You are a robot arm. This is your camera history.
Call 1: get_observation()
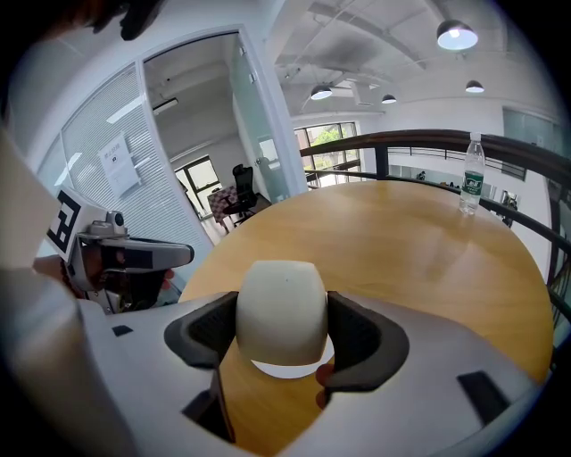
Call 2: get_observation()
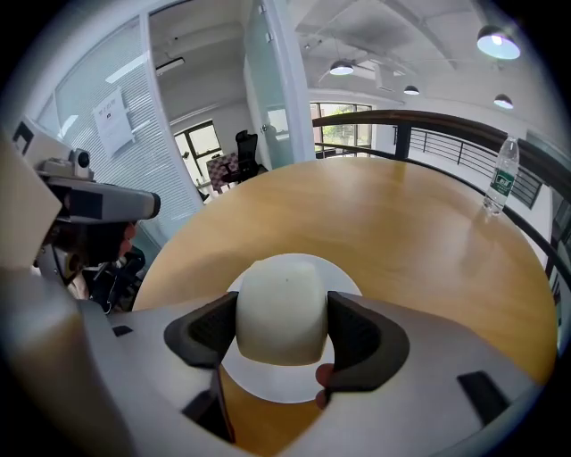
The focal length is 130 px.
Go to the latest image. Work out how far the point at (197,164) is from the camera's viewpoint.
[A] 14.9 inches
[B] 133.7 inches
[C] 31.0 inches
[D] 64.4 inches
[B] 133.7 inches
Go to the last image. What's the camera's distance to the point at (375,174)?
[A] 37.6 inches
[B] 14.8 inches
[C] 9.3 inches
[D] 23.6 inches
[B] 14.8 inches
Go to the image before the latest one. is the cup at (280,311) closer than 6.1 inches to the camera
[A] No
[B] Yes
[B] Yes
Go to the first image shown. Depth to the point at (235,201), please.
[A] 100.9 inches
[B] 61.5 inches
[A] 100.9 inches
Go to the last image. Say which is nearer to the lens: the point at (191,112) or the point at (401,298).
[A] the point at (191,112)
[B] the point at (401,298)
[B] the point at (401,298)
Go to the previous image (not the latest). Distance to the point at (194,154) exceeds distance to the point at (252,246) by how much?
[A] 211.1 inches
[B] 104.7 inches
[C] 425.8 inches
[B] 104.7 inches
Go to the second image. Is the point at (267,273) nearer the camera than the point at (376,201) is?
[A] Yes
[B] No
[A] Yes
